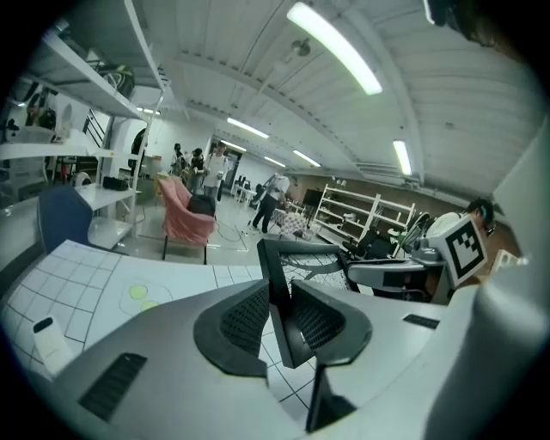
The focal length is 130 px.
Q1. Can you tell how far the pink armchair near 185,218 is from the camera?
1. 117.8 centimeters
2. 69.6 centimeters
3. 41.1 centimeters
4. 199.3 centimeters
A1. 1.

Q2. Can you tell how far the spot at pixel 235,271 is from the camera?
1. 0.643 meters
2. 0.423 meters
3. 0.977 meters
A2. 2.

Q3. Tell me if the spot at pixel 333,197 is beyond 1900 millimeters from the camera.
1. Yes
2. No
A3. 1.

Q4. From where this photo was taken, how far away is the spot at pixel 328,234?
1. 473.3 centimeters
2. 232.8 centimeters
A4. 1.

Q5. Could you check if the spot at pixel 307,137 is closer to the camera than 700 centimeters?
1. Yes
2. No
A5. 1.

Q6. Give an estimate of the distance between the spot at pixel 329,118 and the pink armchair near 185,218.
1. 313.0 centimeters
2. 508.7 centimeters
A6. 1.

